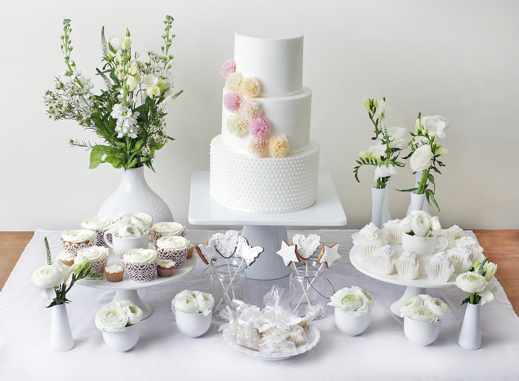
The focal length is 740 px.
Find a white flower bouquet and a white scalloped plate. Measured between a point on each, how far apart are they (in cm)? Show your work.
White flower bouquet: pixel (117, 100), depth ≈ 170.9 cm
White scalloped plate: pixel (277, 356), depth ≈ 148.2 cm
Offset across the image ≈ 65.0 cm
Depth offset = 170.9 − 148.2 = 22.7 cm
Distance = √(offset across the image² + depth offset²) = √(65.0² + 22.7²) = 68.8 cm
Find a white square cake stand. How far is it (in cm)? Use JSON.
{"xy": [266, 224], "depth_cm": 162.5}
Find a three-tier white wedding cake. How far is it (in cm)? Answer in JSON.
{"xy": [265, 128], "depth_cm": 159.8}
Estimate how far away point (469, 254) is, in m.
1.60
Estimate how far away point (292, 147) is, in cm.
165.5
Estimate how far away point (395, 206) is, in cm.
209.0
